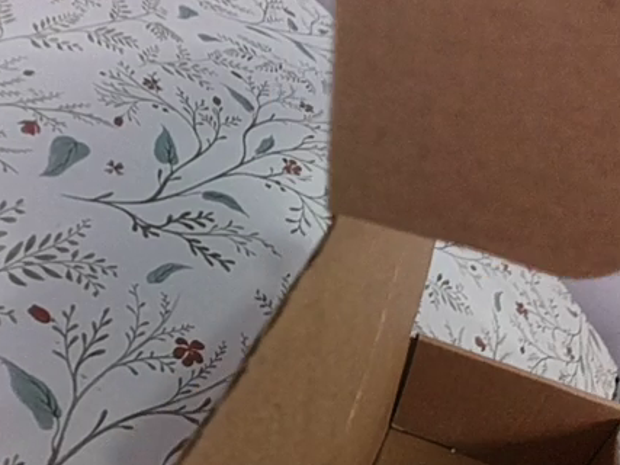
Input: Okay, the point at <234, 134> versus the point at <517, 284>: which one's closer to the camera? Return JSON.
Output: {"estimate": "point at <234, 134>"}
Input: What depth would a depth sensor at the camera report for the point at <272, 272> in inches? Return JSON.
Output: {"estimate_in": 9.9}
Input: Which of the point at <501, 308> and the point at <321, 86> is at the front, depth-wise? Return JSON.
Output: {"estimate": "point at <501, 308>"}
Input: closest to cam between the point at <565, 364> and the point at <9, 289>? Return JSON.
Output: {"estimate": "point at <9, 289>"}
Input: Estimate the true distance between the point at <517, 284> and the point at <272, 272>. (in inches) Return JSON.
Output: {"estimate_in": 10.7}
